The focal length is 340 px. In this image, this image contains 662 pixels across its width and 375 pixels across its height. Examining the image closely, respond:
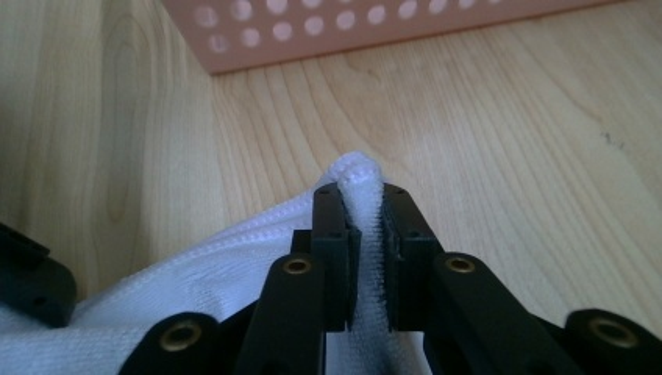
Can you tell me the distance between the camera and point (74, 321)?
10.3 cm

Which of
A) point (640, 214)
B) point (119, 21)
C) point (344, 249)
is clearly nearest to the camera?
point (344, 249)

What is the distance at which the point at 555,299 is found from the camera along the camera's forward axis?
13.3 centimetres

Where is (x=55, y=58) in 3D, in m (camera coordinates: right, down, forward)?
(-0.150, -0.070, 0.183)

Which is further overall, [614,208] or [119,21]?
[119,21]

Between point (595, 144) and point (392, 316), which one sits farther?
point (595, 144)

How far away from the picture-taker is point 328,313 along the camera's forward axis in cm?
7.5

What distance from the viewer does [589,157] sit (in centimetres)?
15.4

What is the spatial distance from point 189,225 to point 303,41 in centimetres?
10.2

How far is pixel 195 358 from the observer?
5.0 centimetres

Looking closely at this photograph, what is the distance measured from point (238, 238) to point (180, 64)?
112 mm

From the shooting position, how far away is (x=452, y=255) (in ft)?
0.23

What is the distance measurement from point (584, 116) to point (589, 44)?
4.7cm

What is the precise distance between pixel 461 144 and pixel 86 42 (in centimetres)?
20.7

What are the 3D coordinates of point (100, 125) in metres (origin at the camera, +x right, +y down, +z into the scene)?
(-0.114, -0.031, 0.167)

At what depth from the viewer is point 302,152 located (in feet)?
0.52

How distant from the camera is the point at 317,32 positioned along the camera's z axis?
0.16m

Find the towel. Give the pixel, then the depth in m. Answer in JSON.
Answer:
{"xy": [195, 288], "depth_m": 0.110}
